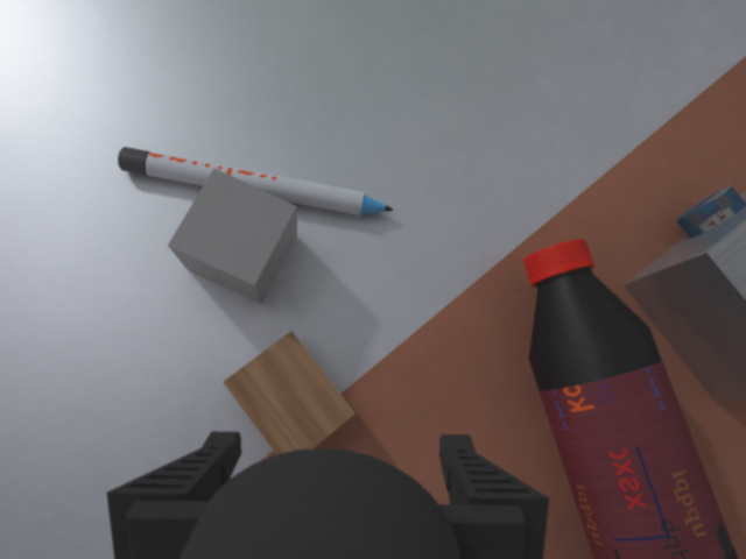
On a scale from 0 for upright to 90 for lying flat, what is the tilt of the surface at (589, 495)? 14 degrees
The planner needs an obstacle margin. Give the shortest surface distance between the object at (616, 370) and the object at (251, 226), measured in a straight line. 0.11m
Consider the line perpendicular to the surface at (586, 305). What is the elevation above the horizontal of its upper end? 61 degrees
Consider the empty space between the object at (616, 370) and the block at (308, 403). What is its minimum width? 0.08m
